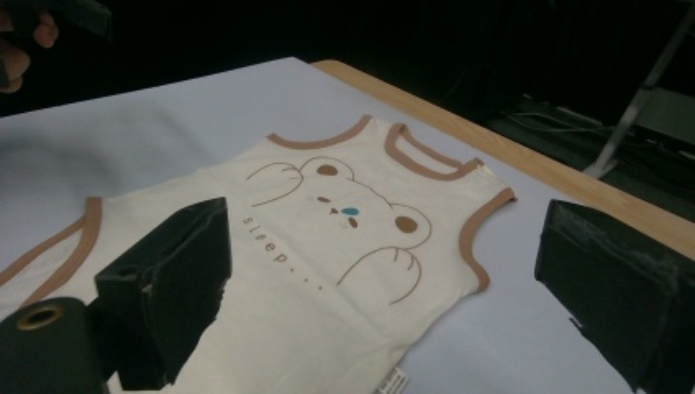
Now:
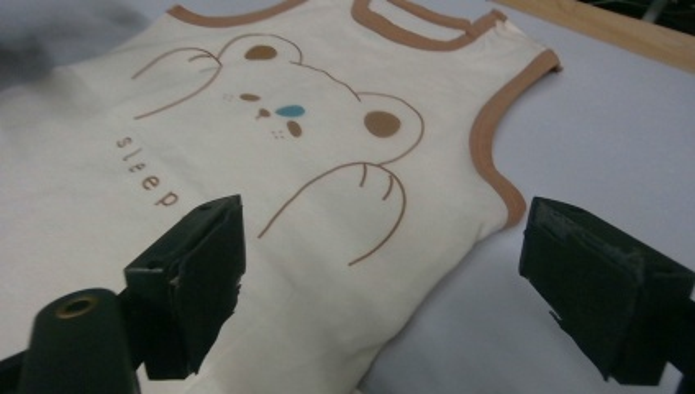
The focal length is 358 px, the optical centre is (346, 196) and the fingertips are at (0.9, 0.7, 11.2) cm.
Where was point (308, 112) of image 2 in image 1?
[361, 213]
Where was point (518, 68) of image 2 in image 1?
[490, 197]
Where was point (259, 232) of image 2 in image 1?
[337, 281]
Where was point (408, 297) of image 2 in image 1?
[424, 323]
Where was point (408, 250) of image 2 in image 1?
[423, 298]
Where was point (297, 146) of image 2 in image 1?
[355, 234]
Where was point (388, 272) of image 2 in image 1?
[411, 309]
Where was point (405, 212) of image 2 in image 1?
[421, 277]
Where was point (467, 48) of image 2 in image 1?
[459, 180]
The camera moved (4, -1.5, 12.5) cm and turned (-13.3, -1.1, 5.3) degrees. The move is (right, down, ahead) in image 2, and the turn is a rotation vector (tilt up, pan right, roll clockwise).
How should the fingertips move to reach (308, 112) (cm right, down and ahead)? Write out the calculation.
Match in image 1: (361, 213)
Lens distortion: small
With the camera's turn undone = (361, 213) rotated by (13.3, 1.1, -5.3) degrees = (366, 127)
Disparity in x = 366 - 308 = 58 px
Pixels from centre = 366 - 346 = 20 px
Depth = (focal length * move right - pixels from centre * move ahead) / disparity = (358 * 4 - 20 * 12.5) / 58 = (1432 - 250) / 58 = 1182 / 58 = 20.4 cm
Right of the camera = (x - centre x) * depth / focal length = (308 - 346) * 20.4 / 358 = -2.2 cm
Down from the camera = (y - centre y) * depth / focal length = (112 - 196) * 20.4 / 358 = -4.8 cm
Offset = (right, down, depth) - fingertips = (-2.2, -4.8, 20.4) - (0.9, 0.7, 11.2) = (-3.1, -5.5, 9.2) cm
Between the fingers? no
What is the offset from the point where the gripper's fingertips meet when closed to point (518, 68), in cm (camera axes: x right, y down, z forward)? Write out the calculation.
Match in image 1: (490, 197)
Lens distortion: small
With the camera's turn undone = (490, 197) rotated by (13.3, 1.1, -5.3) degrees = (498, 98)
Disparity in y = 98 - 68 = 30 px
Pixels from centre = 98 - 196 = -98 px
Depth = (focal length * move down - pixels from centre * move ahead) / disparity = (358 * (-1.5) - (-98) * 12.5) / 30 = (-537 - (-1225)) / 30 = 688 / 30 = 22.9 cm
Right of the camera: about 11.1 cm
Down from the camera: about -8.2 cm
Offset = (right, down, depth) - fingertips = (11.1, -8.2, 22.9) - (0.9, 0.7, 11.2) = (10.2, -8.9, 11.7) cm
Between the fingers? no
